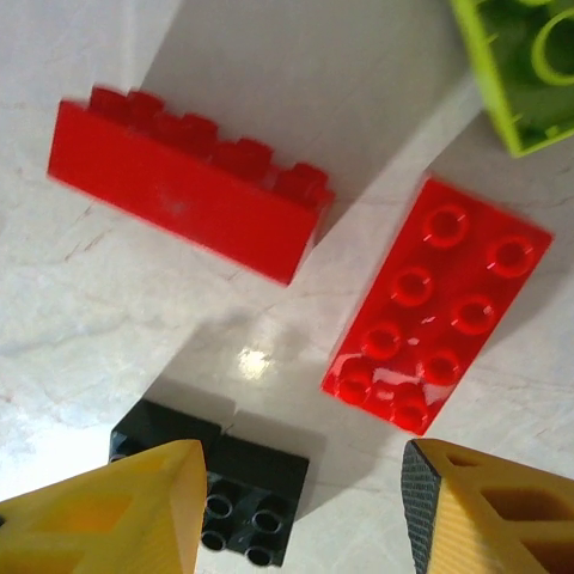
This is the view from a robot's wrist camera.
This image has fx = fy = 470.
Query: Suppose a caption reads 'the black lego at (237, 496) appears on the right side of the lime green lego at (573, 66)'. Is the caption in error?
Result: yes
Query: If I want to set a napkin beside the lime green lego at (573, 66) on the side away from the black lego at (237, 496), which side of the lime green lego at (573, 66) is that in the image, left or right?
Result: right
